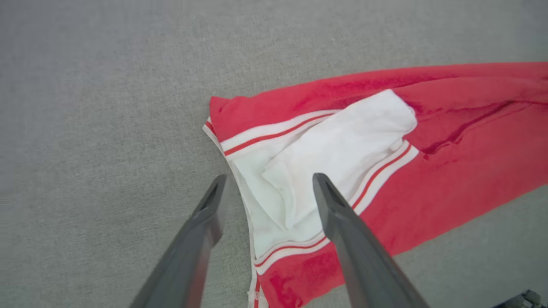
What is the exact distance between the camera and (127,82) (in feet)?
0.67

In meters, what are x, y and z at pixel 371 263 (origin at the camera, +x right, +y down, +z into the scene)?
(0.030, 0.035, 0.061)

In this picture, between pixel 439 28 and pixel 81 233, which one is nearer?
pixel 81 233

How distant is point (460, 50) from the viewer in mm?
230

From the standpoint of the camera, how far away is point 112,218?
0.17 metres

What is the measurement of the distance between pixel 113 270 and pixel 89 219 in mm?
48

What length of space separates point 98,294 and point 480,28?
49.1 cm

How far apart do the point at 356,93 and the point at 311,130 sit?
70 millimetres

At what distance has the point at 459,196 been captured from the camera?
0.20 meters

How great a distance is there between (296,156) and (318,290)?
0.381 feet

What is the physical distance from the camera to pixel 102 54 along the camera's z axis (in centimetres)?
20.5

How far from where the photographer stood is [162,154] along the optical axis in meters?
0.19

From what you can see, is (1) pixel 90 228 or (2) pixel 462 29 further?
(2) pixel 462 29

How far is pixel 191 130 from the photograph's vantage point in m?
0.20

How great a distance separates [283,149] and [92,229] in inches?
6.88

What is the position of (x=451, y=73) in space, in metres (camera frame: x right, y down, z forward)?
(0.196, -0.079, 0.219)

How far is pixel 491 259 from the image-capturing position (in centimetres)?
19.3

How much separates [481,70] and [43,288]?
0.47 metres

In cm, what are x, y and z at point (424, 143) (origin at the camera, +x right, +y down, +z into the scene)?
(15.8, -0.2, 21.2)

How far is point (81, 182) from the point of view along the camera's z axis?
0.594ft
